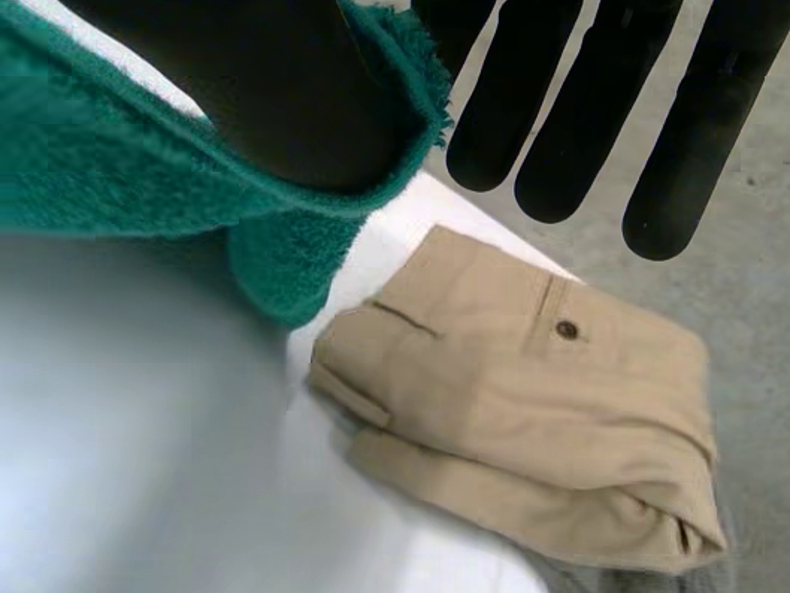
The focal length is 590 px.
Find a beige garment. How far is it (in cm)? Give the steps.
Pixel: (532, 404)
Edges: (331, 323), (711, 480)
Apparent size = sqrt((711 - 331)^2 + (480 - 323)^2) = 411 px
True size: about 21.7 cm
Depth = focal length * true size / apparent size = 590 * 21.7 / 411 = 31.2 cm
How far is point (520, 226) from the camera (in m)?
0.71
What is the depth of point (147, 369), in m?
0.29
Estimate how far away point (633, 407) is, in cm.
32.7
